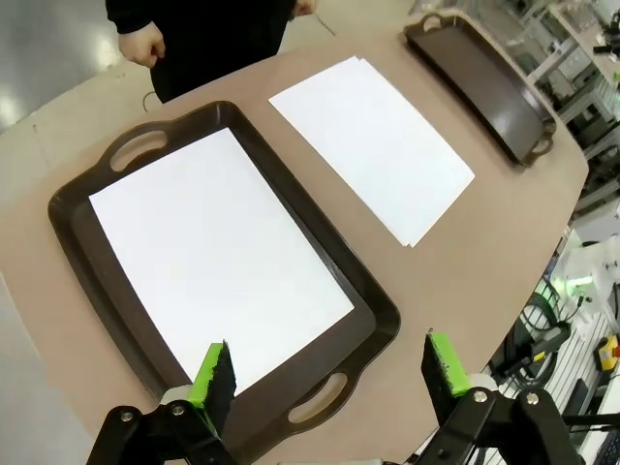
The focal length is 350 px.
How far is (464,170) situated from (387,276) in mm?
270

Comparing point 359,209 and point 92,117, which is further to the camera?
point 92,117

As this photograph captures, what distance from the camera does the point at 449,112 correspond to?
61.5 cm

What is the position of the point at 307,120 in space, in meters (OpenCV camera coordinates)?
(-0.011, -0.193, 0.506)

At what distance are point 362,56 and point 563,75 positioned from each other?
12.823 feet

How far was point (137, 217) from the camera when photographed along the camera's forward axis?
389 mm

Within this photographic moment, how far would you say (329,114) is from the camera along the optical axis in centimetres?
52.3

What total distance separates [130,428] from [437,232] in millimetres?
508

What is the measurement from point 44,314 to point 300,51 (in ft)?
1.859

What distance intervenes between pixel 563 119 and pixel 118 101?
263.0 cm

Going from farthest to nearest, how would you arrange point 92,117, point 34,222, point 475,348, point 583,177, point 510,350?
point 92,117, point 583,177, point 510,350, point 475,348, point 34,222

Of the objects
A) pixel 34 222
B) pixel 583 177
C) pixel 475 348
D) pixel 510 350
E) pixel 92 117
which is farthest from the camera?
pixel 92 117

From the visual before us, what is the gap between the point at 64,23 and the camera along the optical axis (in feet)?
4.558

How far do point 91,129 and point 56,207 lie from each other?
128.4cm

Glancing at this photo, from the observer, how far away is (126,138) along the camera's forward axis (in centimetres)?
38.7

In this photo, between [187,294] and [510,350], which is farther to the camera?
[510,350]

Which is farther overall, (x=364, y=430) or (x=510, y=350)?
(x=510, y=350)

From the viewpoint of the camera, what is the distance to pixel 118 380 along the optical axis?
13.10 inches

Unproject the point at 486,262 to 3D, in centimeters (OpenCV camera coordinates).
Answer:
(28.8, 2.4, 53.7)

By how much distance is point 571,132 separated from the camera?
2.021m

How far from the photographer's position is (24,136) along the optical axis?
1.191 m

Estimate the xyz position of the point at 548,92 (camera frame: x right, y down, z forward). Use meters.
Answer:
(2.222, -1.472, 2.558)

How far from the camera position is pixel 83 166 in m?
0.383
